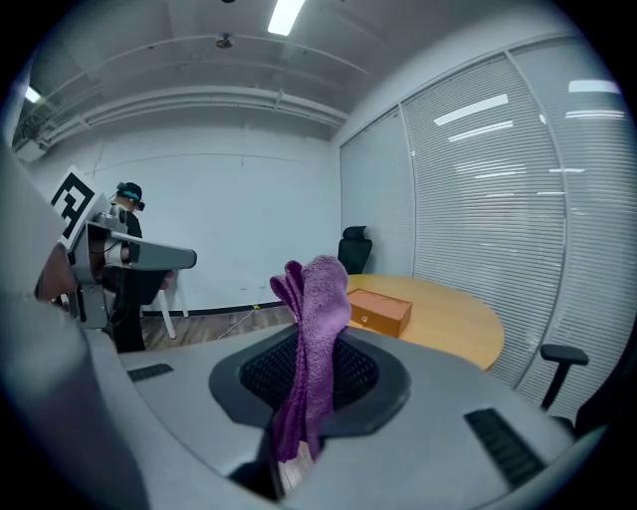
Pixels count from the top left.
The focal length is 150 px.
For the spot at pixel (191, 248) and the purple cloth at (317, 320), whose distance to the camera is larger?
Probably the spot at pixel (191, 248).
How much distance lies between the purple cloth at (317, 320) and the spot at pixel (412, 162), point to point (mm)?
Looks like 1580 millimetres.
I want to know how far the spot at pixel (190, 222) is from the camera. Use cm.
Looks like 159.3 centimetres.
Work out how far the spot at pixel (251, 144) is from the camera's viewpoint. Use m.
1.766 metres or so.
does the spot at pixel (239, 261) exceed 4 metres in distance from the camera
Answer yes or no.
no
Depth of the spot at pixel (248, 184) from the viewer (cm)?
That's 183.4 centimetres.
